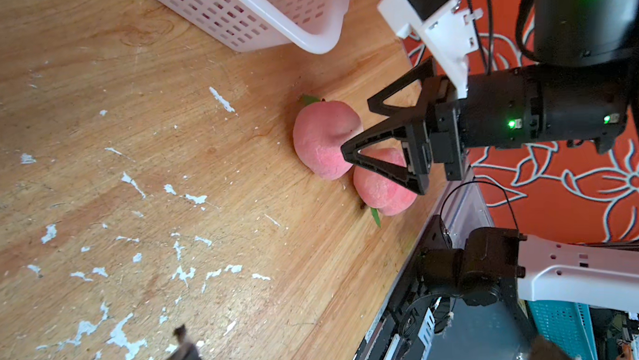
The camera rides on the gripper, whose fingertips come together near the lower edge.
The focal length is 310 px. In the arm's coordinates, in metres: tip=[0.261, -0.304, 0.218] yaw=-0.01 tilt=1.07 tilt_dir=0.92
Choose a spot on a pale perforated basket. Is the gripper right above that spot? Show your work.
Pale perforated basket: pixel (261, 17)
Where the gripper would land: (150, 318)
Offset right in the image ≈ 0.004 m
Offset up in the image ≈ 0.183 m
Image right, in the arm's axes = (cos(yaw), sin(yaw)) = (cos(-0.01), sin(-0.01)) = (1.000, -0.010)
Image up, in the arm's axes = (-sin(yaw), cos(yaw)) = (0.010, 1.000)
Move = offset right · image right + offset up · image up = 0.004 · (1.000, -0.010) + 0.183 · (0.010, 1.000) = (0.006, 0.183) m
Target = tip + move = (0.261, -0.304) + (0.006, 0.183) = (0.267, -0.121) m
Distance to move = √(0.006² + 0.183²) = 0.183 m
Lined up (within 0.02 m)? 0.183 ≥ 0.02, so no
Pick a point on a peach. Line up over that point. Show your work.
Peach: pixel (326, 124)
Where the gripper would land: (150, 318)
Offset right in the image ≈ 0.107 m
Offset up in the image ≈ 0.162 m
Image right, in the arm's axes = (cos(yaw), sin(yaw)) = (cos(-0.01), sin(-0.01)) = (1.000, -0.010)
Image up, in the arm's axes = (-sin(yaw), cos(yaw)) = (0.010, 1.000)
Move = offset right · image right + offset up · image up = 0.107 · (1.000, -0.010) + 0.162 · (0.010, 1.000) = (0.109, 0.161) m
Target = tip + move = (0.261, -0.304) + (0.109, 0.161) = (0.370, -0.143) m
Distance to move = √(0.109² + 0.161²) = 0.194 m
Lined up before the move (within 0.02 m)? 0.194 ≥ 0.02, so no
